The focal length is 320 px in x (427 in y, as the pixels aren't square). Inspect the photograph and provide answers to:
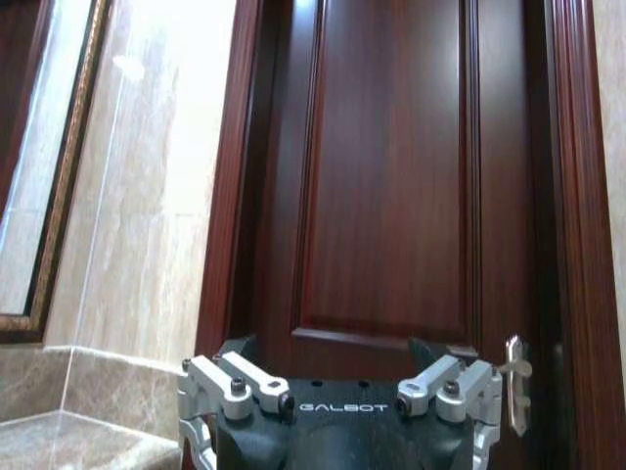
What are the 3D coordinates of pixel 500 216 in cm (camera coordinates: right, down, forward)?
(42.0, -3.6, 73.6)

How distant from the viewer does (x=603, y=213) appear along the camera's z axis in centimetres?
58.2

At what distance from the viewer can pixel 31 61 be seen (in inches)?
45.01

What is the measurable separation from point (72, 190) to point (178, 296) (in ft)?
1.127

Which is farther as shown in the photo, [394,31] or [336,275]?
[394,31]

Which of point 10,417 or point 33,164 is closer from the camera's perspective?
point 10,417

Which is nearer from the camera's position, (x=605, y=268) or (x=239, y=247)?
(x=605, y=268)

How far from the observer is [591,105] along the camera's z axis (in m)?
0.623

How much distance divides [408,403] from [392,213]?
0.704 metres

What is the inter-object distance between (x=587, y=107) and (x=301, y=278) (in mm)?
666

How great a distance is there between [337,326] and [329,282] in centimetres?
8.6

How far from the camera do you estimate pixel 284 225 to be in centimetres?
86.9

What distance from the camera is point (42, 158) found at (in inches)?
41.34

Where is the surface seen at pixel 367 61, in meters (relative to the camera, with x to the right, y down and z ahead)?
(0.137, -0.374, 0.899)

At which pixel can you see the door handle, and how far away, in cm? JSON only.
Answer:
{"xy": [514, 383], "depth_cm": 65.7}

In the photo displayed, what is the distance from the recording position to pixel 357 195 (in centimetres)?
83.6

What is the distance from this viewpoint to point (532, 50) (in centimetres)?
75.9

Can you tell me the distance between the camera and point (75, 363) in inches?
32.22
